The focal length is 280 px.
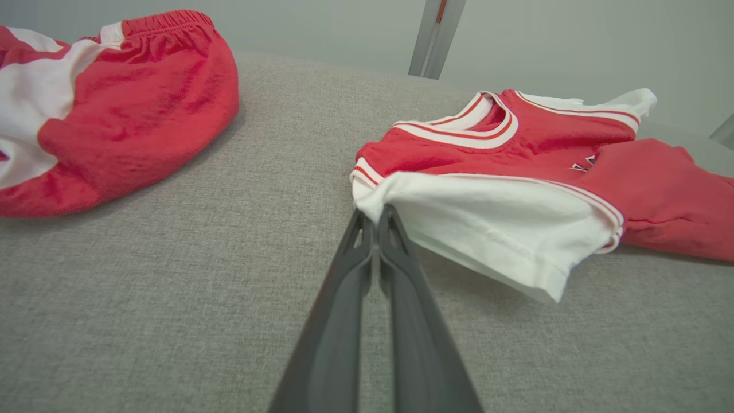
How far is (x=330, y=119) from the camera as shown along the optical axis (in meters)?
0.24

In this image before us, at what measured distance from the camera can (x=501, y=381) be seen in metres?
0.13

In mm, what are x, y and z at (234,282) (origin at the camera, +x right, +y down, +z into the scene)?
(-66, 43, 138)

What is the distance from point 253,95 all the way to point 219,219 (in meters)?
0.15

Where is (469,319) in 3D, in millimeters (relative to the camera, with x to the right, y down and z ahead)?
(53, 64, 144)

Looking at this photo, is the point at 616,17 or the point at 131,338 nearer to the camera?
the point at 131,338

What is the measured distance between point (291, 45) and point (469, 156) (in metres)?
0.57

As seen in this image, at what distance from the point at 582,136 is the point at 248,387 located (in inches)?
13.13

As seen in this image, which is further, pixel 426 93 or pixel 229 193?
pixel 426 93

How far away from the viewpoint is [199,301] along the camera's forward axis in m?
0.13

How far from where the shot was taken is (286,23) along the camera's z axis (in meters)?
0.60

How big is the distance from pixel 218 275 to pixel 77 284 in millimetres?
63

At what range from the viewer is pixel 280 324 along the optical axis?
0.13 metres

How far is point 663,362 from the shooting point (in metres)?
0.14

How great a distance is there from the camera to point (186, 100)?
18.8 cm

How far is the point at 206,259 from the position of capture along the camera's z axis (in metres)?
0.14

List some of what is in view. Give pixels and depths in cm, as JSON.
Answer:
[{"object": "shorts", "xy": [108, 108], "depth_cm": 15.9}]
